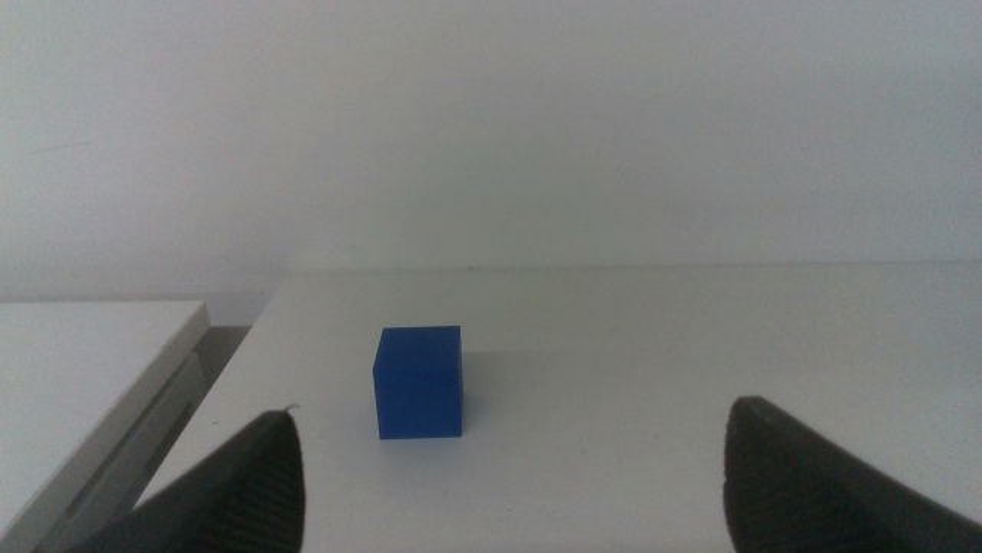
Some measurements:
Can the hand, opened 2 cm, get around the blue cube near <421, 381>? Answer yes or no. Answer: No
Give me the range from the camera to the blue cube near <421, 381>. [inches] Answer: Somewhere near 16.0 in.
